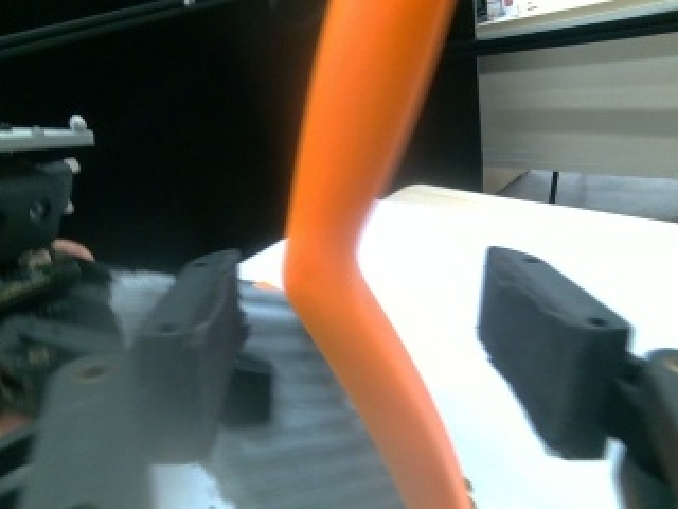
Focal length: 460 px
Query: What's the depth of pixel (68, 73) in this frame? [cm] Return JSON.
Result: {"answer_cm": 96.1}
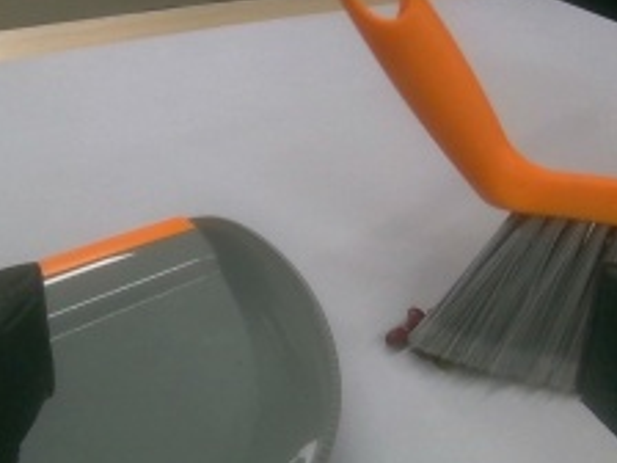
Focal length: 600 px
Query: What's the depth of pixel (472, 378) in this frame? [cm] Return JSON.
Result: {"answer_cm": 22.6}
